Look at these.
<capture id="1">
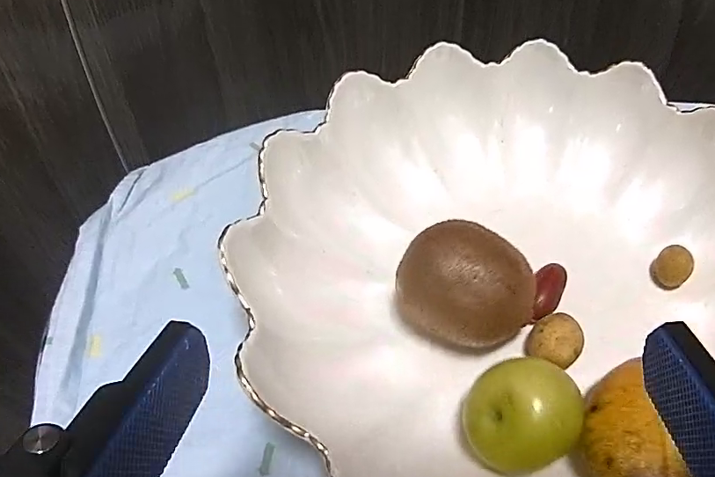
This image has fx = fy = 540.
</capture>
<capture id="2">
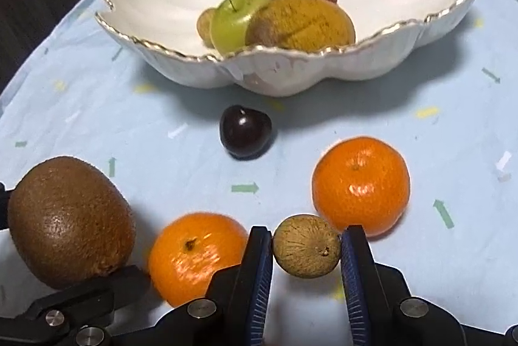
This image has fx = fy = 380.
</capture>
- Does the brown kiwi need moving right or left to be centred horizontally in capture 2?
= right
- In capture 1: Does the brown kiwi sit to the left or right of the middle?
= right
